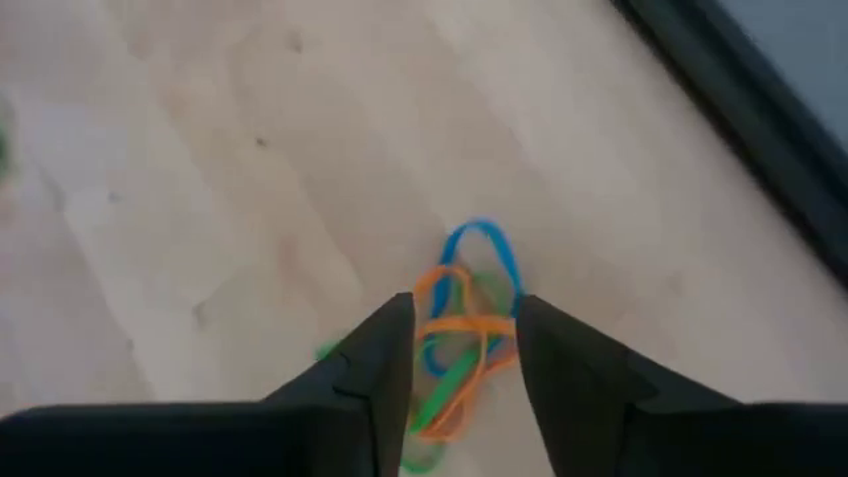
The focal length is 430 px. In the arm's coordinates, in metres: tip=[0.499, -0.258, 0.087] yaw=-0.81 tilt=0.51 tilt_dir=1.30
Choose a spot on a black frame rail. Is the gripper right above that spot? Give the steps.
Black frame rail: pixel (742, 121)
Spot straight below the gripper: (500, 295)
Gap right in the picture ≈ 0.089 m
Gap up in the picture ≈ 0.064 m
Picture right, in the arm's axes = (cos(yaw), sin(yaw)) = (cos(-0.81), sin(-0.81)) = (0.689, -0.724)
Picture up, in the arm's axes = (-sin(yaw), cos(yaw)) = (0.724, 0.689)
Move = gap right × picture right + gap up × picture up = 0.089 × (0.689, -0.724) + 0.064 × (0.724, 0.689) = (0.108, -0.020) m
Goal = tip + move = (0.499, -0.258) + (0.108, -0.020) = (0.607, -0.278) m
Length of the move = √(0.108² + (-0.020)²) = 0.110 m
Lined up (within 0.02 m)? 0.110 ≥ 0.02, so no
